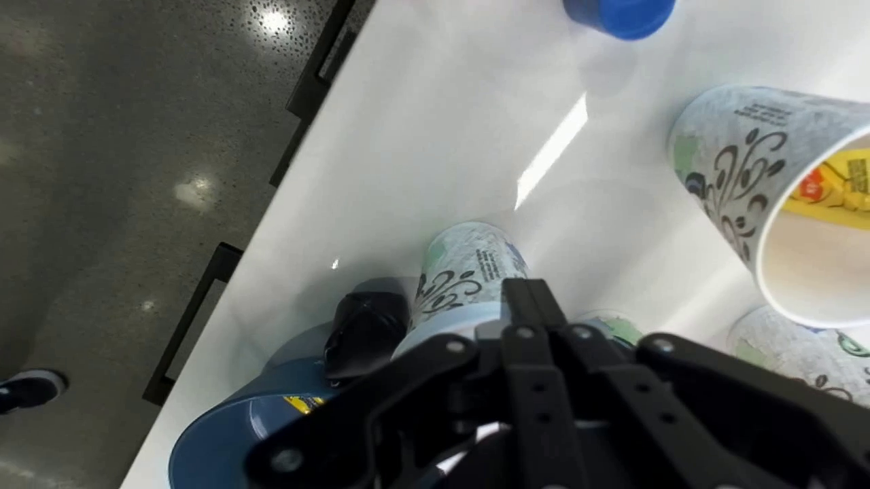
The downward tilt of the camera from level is 61°.
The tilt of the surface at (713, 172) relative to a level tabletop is 84°.
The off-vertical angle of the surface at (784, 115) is 7°.
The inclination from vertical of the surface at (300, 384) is 23°.
